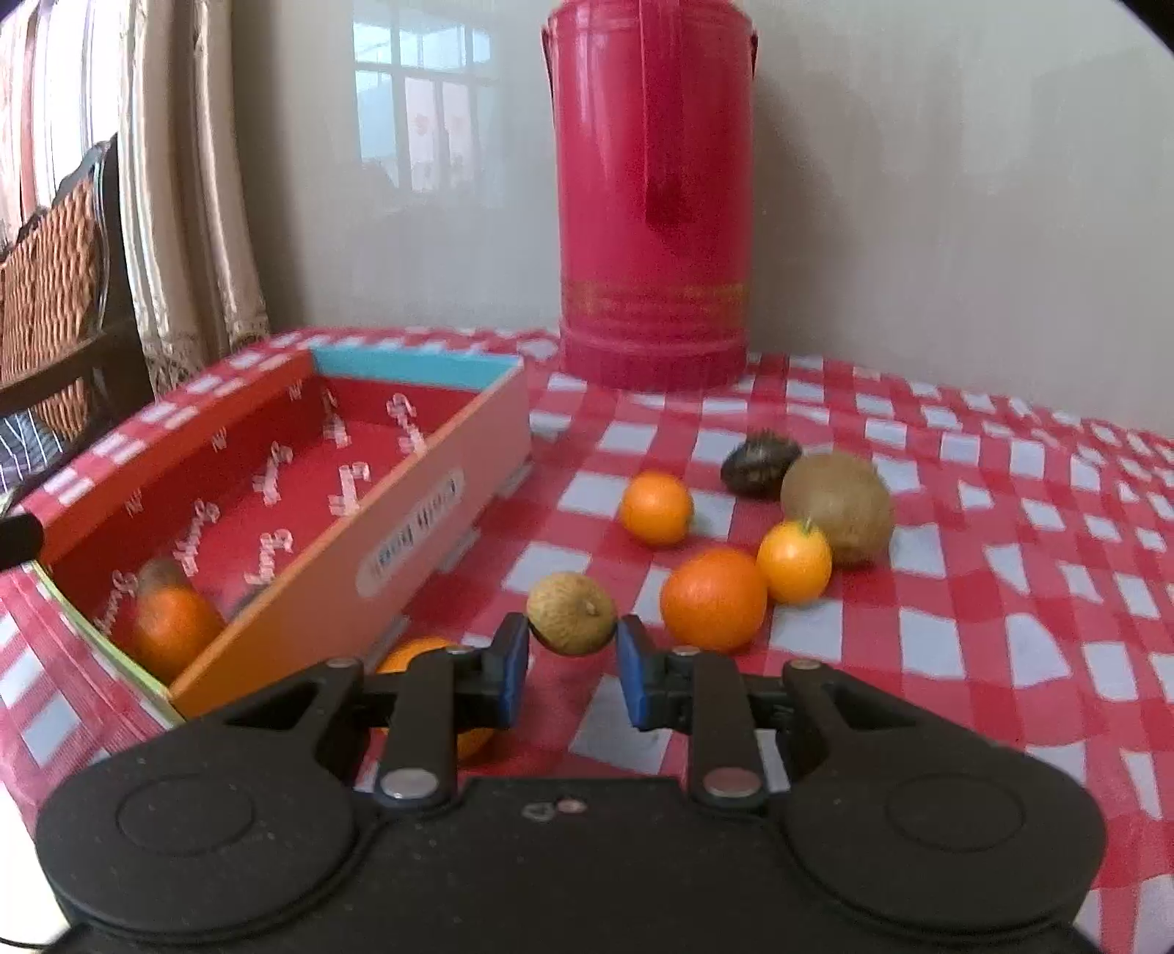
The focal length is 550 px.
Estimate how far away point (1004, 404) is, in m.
0.371
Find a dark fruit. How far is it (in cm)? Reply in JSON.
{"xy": [756, 468], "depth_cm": 25.9}
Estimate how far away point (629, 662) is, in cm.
11.1
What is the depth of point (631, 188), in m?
0.303
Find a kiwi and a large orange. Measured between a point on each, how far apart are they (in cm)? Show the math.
Kiwi: pixel (837, 492), depth: about 21.4 cm
Large orange: pixel (715, 597), depth: about 17.7 cm
Gap in the image plane: about 7.4 cm
Depth gap = 21.4 - 17.7 = 3.7 cm
Total distance = sqrt(gap in the image plane^2 + depth gap^2) = sqrt(7.4^2 + 3.7^2) = 8.3 cm
